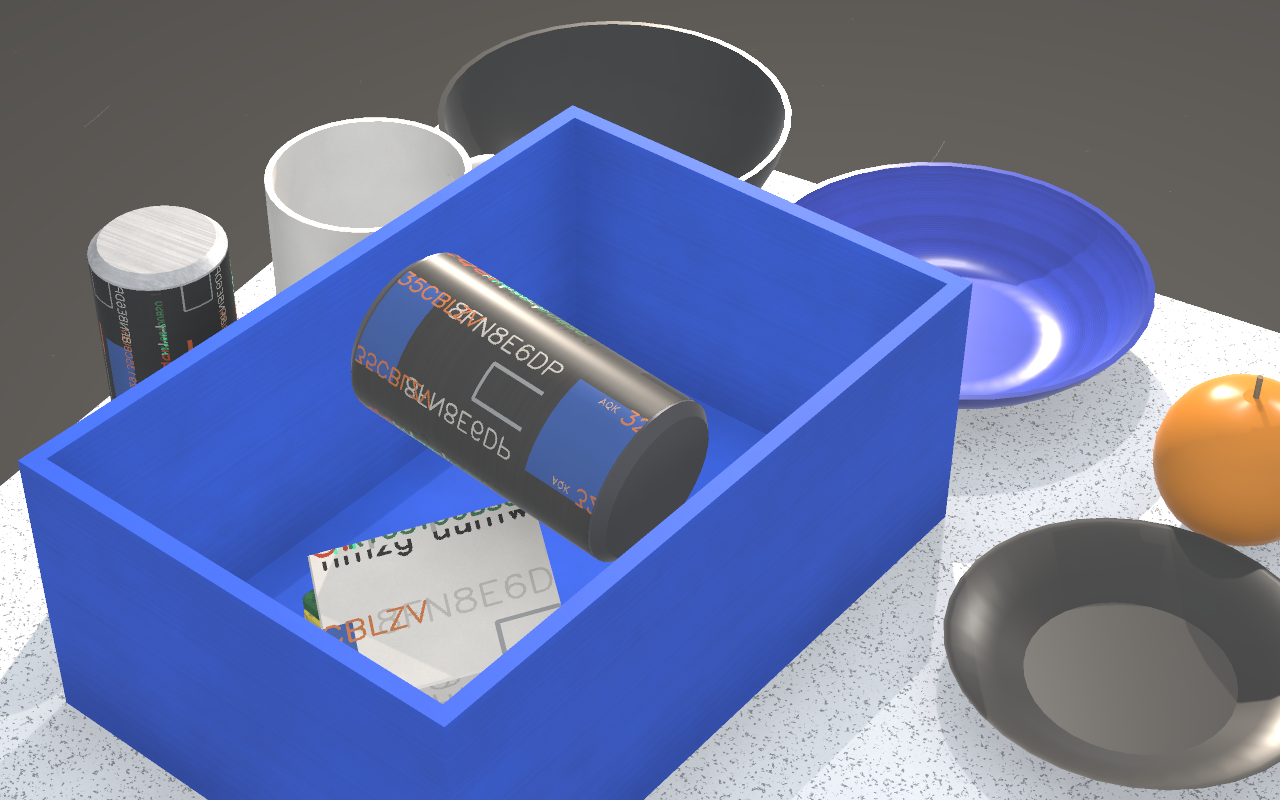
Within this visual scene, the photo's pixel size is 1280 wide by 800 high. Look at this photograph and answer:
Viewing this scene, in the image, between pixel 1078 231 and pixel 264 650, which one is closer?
pixel 264 650

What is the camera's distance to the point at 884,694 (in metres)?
0.925

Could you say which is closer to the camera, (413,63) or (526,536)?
(526,536)

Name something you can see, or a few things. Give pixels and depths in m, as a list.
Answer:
- can (528,404): 0.847 m

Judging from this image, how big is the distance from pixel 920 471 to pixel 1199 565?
116 mm

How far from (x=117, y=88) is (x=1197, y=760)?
6.301 feet

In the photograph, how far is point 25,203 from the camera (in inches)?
95.20

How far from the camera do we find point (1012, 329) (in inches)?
43.25

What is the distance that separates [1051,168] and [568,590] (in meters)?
1.615

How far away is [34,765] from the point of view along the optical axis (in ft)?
2.931

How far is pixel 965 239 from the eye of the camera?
44.94 inches

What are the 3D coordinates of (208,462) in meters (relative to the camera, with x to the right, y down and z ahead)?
(-0.163, 0.024, 0.917)

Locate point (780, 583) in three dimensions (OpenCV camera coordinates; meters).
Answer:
(0.052, 0.068, 0.901)

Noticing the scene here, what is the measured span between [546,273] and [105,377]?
4.054 ft

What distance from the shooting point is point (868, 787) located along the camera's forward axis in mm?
888

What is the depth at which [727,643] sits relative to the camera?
34.86 inches

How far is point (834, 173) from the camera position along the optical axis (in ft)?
8.112

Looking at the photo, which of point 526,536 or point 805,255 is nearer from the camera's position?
point 526,536
